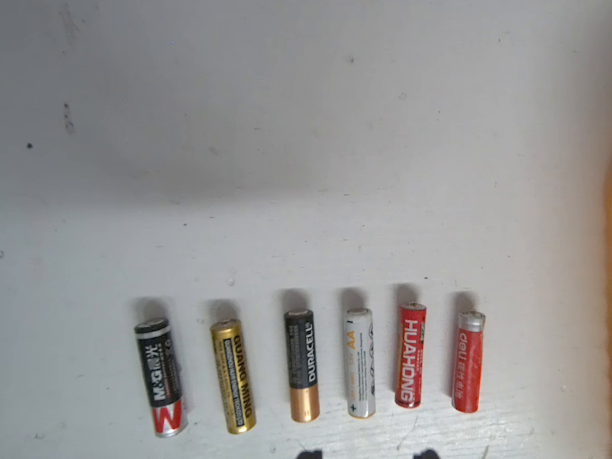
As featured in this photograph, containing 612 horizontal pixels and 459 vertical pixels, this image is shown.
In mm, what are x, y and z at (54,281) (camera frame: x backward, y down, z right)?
(-180, 22, -106)

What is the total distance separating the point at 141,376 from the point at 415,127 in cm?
16.8

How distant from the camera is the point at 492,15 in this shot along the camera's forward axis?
175 millimetres

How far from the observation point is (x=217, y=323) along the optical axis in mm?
175

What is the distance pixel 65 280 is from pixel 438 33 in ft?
0.650

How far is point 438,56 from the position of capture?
176mm

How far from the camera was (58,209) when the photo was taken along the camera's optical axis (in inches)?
7.03

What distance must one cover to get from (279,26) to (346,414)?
175 mm

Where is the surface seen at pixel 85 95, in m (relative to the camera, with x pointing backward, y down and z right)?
(-0.177, -0.051, -0.089)

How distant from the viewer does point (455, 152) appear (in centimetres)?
17.7

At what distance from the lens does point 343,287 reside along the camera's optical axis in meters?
0.180

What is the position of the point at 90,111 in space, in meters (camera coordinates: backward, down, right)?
(-0.177, -0.045, -0.087)

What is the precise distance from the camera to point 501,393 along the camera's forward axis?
0.600 ft

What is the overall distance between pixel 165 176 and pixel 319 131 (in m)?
0.071

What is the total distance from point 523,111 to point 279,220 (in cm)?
13.2

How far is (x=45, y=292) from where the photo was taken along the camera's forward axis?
180 mm

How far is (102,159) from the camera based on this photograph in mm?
178

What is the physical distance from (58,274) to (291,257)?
9.8 cm
